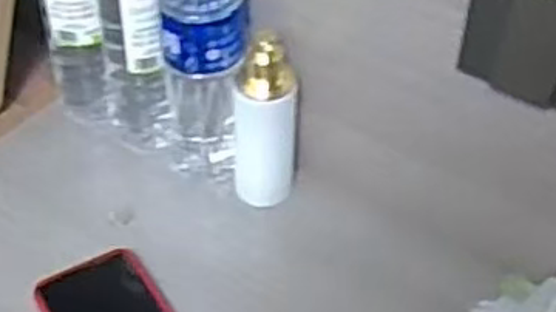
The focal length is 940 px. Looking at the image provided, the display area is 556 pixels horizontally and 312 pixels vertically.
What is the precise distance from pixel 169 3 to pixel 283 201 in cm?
18.4

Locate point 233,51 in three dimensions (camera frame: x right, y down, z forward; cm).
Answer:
(-3.0, -7.2, 64.9)

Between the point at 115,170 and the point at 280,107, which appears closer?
the point at 280,107

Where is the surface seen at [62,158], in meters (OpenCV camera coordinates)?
(-0.174, 0.002, 0.747)

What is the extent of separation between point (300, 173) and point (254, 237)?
2.44 inches

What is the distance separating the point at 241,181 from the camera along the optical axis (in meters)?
0.72

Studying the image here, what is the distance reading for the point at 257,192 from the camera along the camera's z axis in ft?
2.36

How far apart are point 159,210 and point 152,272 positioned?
0.06 metres

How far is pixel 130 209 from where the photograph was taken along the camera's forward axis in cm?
72.0

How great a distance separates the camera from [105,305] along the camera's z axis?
0.68 m

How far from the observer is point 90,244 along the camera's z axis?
69.5cm

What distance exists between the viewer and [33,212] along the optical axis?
70.7cm

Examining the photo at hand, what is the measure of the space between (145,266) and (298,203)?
12.6 cm

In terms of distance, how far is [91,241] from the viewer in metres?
0.70

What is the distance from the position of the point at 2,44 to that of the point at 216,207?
21.1 centimetres

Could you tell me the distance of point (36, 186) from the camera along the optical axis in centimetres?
72.5

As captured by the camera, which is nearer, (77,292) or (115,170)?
(77,292)

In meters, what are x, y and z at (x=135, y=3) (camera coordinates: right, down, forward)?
(-0.100, -0.107, 0.651)

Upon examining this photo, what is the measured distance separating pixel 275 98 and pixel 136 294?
17.7cm

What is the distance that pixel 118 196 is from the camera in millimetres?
726
